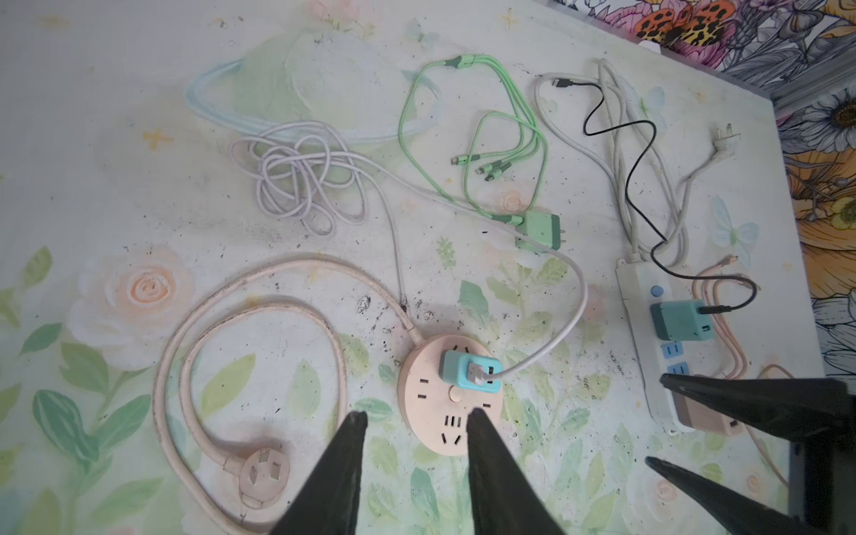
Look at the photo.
(1) Scanning the gripper right-to-left across the camera view, does it line up with the white power strip at pixel (x=643, y=281) after or before crossing where it is now?
Solution: before
(2) After a left-right flip of the image, is the white power strip at pixel (x=643, y=281) to the right or left of the small teal charger plug at pixel (x=456, y=361)?
Solution: left
